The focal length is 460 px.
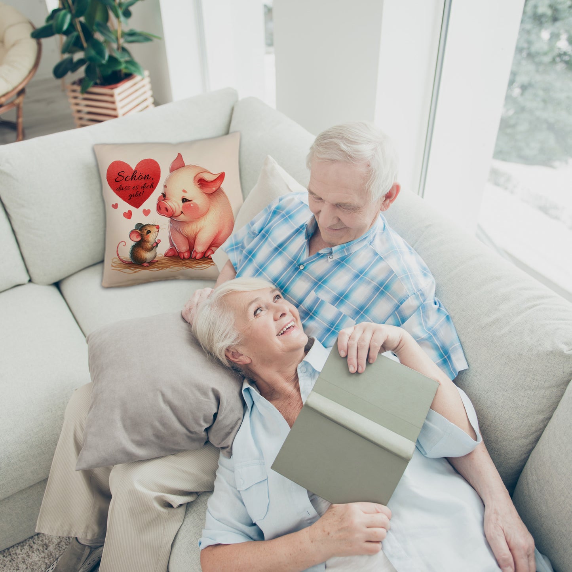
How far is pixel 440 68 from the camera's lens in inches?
67.9

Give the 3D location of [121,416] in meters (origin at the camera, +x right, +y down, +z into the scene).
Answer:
(-0.37, 0.29, 1.03)

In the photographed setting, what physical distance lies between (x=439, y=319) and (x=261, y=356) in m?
0.45

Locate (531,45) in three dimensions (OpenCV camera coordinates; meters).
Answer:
(0.86, -0.85, 1.62)

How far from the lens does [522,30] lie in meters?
1.64

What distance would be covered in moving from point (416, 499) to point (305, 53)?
6.16 ft

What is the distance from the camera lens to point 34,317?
1606 mm

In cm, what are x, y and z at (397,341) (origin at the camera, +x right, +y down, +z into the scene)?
(25, 12, 102)

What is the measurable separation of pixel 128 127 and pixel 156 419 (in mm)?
1233

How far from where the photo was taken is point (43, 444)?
1275 mm

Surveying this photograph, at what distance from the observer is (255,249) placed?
55.8 inches

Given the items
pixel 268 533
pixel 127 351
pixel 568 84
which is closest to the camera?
pixel 268 533

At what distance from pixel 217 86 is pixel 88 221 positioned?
79.8 inches

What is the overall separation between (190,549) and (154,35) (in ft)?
9.77

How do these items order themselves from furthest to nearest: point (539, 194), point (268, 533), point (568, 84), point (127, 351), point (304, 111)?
point (304, 111), point (539, 194), point (568, 84), point (127, 351), point (268, 533)

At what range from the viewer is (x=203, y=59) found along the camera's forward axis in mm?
3305

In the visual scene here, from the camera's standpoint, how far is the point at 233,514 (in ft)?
3.18

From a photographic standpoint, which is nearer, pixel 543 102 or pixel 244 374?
pixel 244 374

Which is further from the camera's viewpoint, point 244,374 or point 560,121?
point 560,121

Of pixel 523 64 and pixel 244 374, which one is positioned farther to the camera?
pixel 523 64

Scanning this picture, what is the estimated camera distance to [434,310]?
114 centimetres

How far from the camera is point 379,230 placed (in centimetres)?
124

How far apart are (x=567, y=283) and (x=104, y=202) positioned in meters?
1.78
